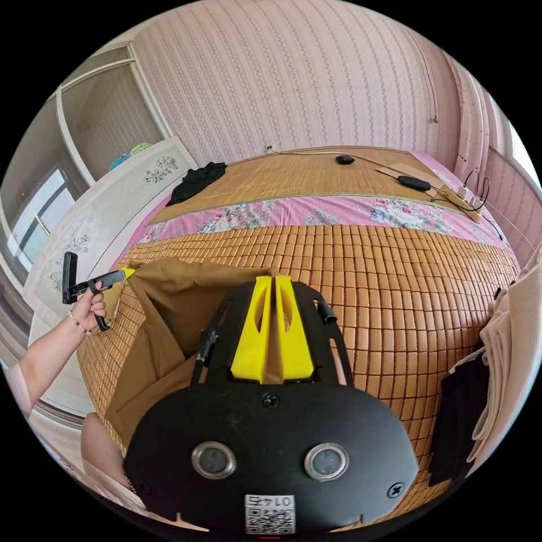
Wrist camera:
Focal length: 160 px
How far away from the viewer does the surface at (x=336, y=199) sit?
47.0 centimeters

Is it more than 70 centimeters from the camera to the surface at (x=392, y=200)? Return a boolean.
False

What's the camera's distance to the surface at (x=329, y=412)?
3.9 centimeters

The surface at (x=393, y=188): more than 100 centimeters from the lens or not? Return a boolean.
False

Quick one: depth of the surface at (x=344, y=291)?
28.8 centimeters

Is the surface at (x=363, y=217) more in the foreground than the surface at (x=322, y=335)? Return a boolean.
False

